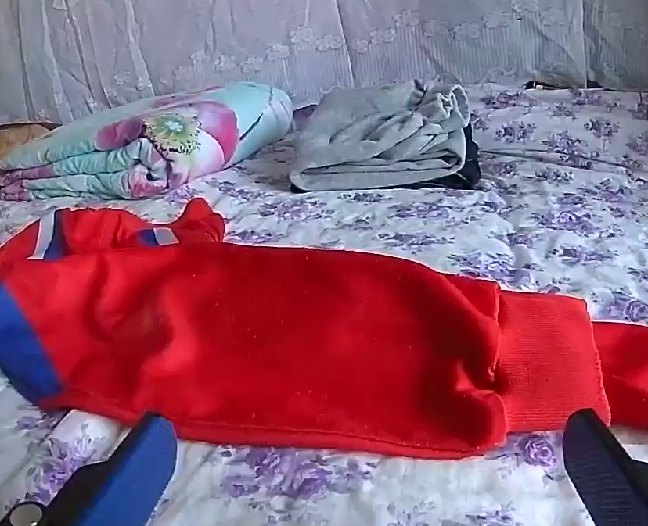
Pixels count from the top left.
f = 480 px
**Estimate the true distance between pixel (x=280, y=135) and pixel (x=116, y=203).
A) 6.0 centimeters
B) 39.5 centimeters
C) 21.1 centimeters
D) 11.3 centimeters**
B) 39.5 centimeters

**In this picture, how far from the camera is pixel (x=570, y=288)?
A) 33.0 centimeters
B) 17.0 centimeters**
A) 33.0 centimeters

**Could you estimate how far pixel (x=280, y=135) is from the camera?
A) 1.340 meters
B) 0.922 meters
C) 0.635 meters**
B) 0.922 meters

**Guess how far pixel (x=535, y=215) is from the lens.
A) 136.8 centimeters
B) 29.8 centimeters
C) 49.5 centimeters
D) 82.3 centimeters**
C) 49.5 centimeters

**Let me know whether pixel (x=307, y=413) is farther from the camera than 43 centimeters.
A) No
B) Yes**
A) No

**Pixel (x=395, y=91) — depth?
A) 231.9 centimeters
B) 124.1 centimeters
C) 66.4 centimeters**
C) 66.4 centimeters

